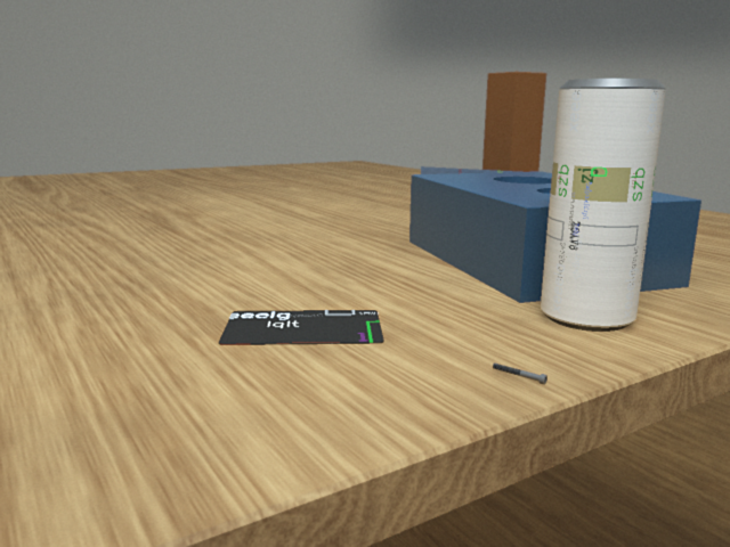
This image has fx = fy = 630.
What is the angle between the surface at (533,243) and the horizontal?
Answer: Approximately 90°
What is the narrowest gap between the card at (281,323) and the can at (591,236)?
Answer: Approximately 10 centimetres
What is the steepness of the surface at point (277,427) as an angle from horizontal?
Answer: Approximately 0°
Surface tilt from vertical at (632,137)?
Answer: Approximately 0°
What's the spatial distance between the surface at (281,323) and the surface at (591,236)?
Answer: Approximately 17 centimetres
